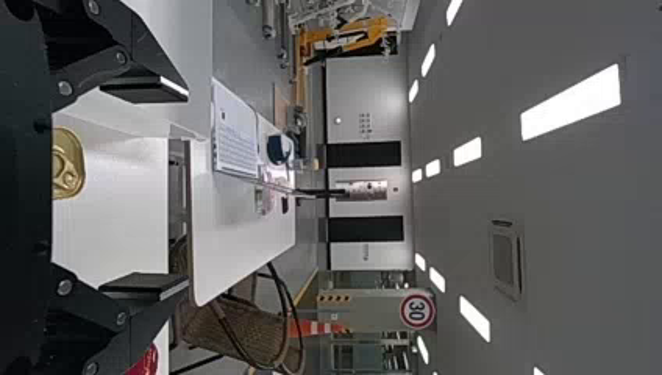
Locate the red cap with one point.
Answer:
(145, 361)

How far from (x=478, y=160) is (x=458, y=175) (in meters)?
0.736

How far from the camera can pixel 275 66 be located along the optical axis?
415.0 centimetres

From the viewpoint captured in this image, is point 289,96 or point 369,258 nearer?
point 289,96

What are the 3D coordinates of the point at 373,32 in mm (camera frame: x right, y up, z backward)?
(618, 2488, -5451)

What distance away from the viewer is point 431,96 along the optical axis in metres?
6.111

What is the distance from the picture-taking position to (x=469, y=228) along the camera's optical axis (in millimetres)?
4533

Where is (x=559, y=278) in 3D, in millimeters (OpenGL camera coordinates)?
(1783, -739, -2674)

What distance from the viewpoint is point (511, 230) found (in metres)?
3.428

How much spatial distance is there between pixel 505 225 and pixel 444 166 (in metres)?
2.145

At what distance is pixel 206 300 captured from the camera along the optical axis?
827 mm

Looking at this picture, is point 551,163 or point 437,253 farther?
point 437,253

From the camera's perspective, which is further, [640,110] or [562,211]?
[562,211]

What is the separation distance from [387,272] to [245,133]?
753.4 centimetres

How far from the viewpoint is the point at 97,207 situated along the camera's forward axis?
1.182 feet

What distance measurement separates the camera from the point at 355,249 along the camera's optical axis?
818.7cm

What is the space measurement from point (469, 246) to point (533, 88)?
227.2cm

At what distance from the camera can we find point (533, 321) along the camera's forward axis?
3053 millimetres
